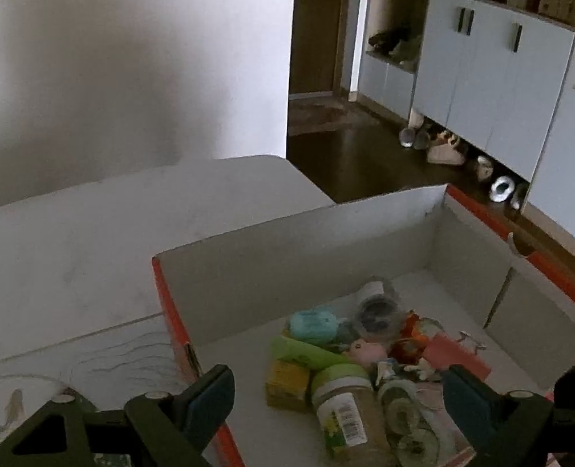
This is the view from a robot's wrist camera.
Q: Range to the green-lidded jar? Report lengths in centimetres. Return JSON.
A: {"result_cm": 25.4}
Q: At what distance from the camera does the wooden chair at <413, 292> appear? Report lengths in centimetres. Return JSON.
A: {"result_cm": null}
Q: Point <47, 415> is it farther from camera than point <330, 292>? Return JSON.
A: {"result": false}
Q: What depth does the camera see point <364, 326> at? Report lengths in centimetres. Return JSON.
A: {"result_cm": 33.2}
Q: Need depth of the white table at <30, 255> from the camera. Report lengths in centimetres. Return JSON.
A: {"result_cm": 47.6}
